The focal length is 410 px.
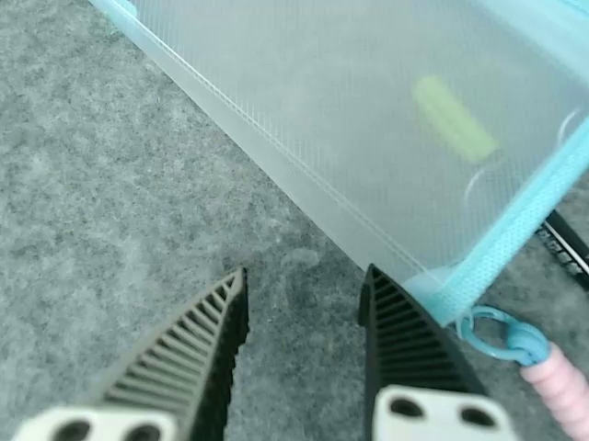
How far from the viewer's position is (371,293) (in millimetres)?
114

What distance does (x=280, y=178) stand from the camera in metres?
0.166

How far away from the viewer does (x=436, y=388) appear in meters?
0.080

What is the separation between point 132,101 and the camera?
178 millimetres

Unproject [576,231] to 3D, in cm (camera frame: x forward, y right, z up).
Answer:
(15.4, 10.5, -0.4)

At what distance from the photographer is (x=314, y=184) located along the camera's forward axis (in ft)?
0.541

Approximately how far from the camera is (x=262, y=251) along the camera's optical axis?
0.158m

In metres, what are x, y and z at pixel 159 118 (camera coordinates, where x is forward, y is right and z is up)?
(0.176, -0.056, 0.044)

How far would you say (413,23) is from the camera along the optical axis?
0.183 metres

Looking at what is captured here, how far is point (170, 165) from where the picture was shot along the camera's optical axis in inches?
6.68

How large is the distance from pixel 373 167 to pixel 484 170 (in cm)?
4.3

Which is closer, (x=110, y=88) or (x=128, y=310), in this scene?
(x=128, y=310)

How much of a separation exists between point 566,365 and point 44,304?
7.35 inches

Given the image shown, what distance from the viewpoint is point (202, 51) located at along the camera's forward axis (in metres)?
0.185

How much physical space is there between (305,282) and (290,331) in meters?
0.018

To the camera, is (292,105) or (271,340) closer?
(271,340)

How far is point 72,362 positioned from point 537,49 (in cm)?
22.3

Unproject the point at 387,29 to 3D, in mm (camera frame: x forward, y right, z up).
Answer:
(183, 42, 84)

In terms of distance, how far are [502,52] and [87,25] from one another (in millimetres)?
184

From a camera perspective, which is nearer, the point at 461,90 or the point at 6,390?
the point at 6,390

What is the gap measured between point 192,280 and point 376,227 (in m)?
0.072
